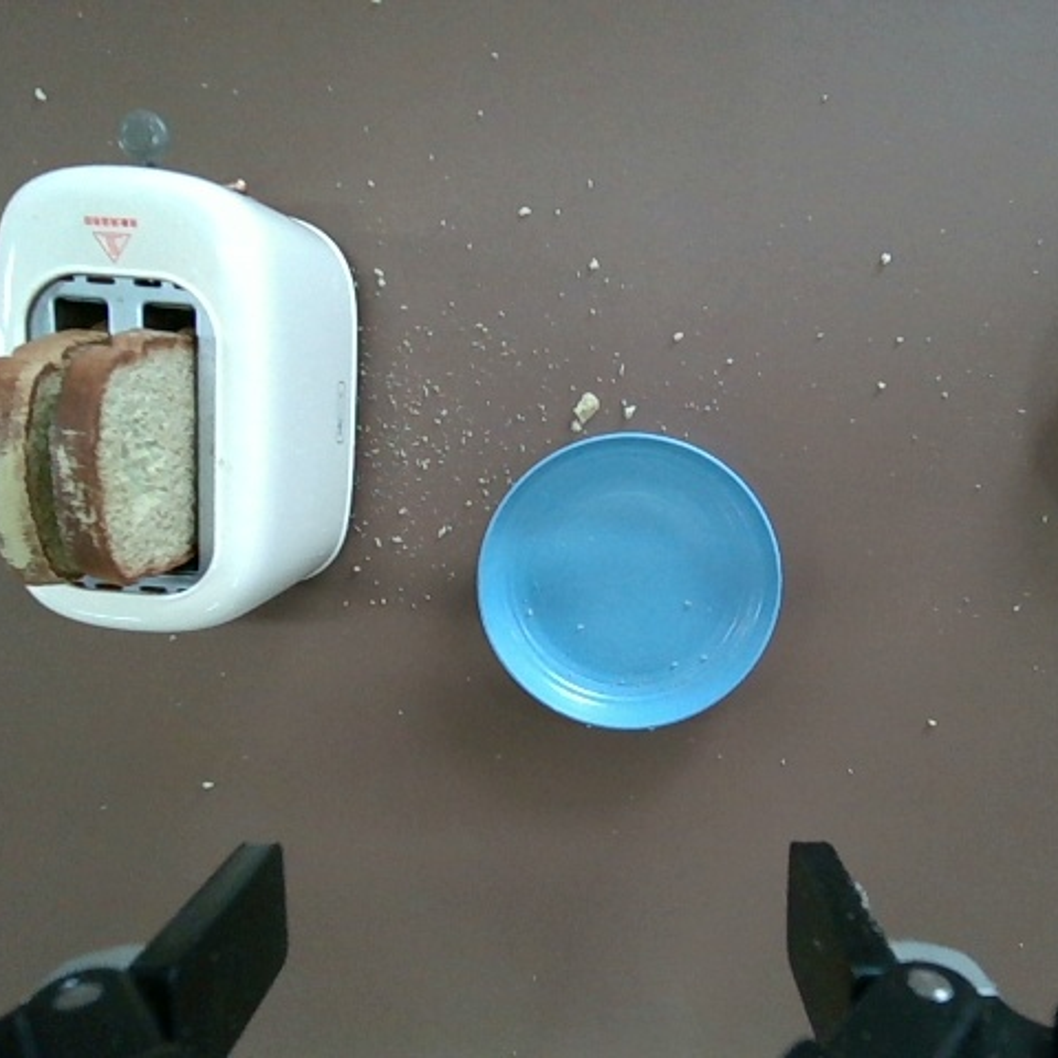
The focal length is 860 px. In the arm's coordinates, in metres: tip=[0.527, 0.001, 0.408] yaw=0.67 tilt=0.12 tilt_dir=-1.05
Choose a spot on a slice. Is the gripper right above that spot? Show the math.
Slice: pixel (124, 424)
Where the gripper would land: (589, 506)
Offset right in the picture ≈ -0.186 m
Offset up in the picture ≈ 0.072 m
Picture right, in the arm's axes = (cos(yaw), sin(yaw)) = (cos(0.67), sin(0.67)) = (0.784, 0.621)
Picture up, in the arm's axes = (-sin(yaw), cos(yaw)) = (-0.621, 0.784)
Move = offset right × picture right + offset up × picture up = -0.186 × (0.784, 0.621) + 0.072 × (-0.621, 0.784) = (-0.191, -0.059) m
Goal = tip + move = (0.527, 0.001) + (-0.191, -0.059) = (0.336, -0.058) m
Length of the move = √((-0.191)² + (-0.059)²) = 0.200 m
Lined up (within 0.02 m)? 0.200 ≥ 0.02, so no
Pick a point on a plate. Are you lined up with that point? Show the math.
Plate: pixel (627, 560)
Where the gripper would land: (589, 506)
Offset right in the picture ≈ 0.024 m
Offset up in the picture ≈ -0.038 m
Picture right, in the arm's axes = (cos(yaw), sin(yaw)) = (cos(0.67), sin(0.67)) = (0.784, 0.621)
Picture up, in the arm's axes = (-sin(yaw), cos(yaw)) = (-0.621, 0.784)
Move = offset right × picture right + offset up × picture up = 0.024 × (0.784, 0.621) + (-0.038) × (-0.621, 0.784) = (0.042, -0.015) m
Goal = tip + move = (0.527, 0.001) + (0.042, -0.015) = (0.569, -0.014) m
Length of the move = √(0.042² + (-0.015)²) = 0.045 m
Lined up (within 0.02 m)? 0.045 ≥ 0.02, so no
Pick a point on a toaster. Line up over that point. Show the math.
Toaster: pixel (109, 247)
Where the gripper would land: (589, 506)
Offset right in the picture ≈ -0.213 m
Offset up in the picture ≈ 0.148 m
Picture right, in the arm's axes = (cos(yaw), sin(yaw)) = (cos(0.67), sin(0.67)) = (0.784, 0.621)
Picture up, in the arm's axes = (-sin(yaw), cos(yaw)) = (-0.621, 0.784)
Move = offset right × picture right + offset up × picture up = -0.213 × (0.784, 0.621) + 0.148 × (-0.621, 0.784) = (-0.259, -0.016) m
Goal = tip + move = (0.527, 0.001) + (-0.259, -0.016) = (0.268, -0.015) m
Length of the move = √((-0.259)² + (-0.016)²) = 0.259 m
Already lined up (within 0.02 m)? 0.259 ≥ 0.02, so no
